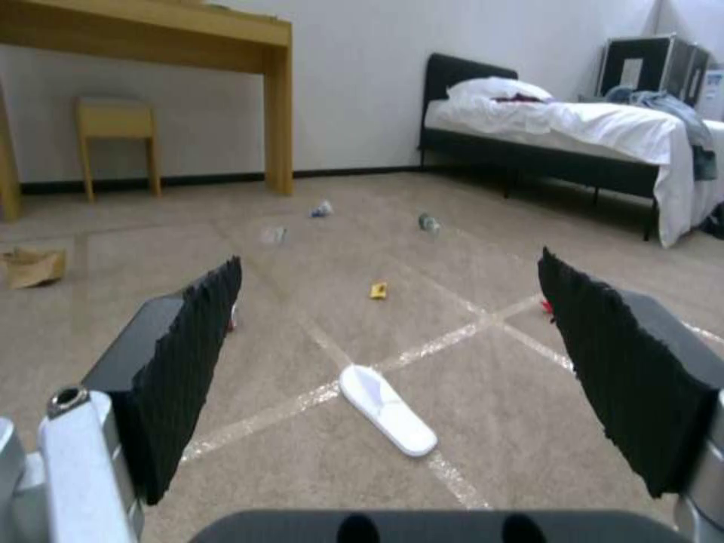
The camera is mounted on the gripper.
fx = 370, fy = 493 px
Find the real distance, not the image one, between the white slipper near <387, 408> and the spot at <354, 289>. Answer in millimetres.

~547 mm

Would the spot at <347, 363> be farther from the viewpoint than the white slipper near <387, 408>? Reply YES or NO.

YES

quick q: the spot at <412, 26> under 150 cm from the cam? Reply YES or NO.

NO

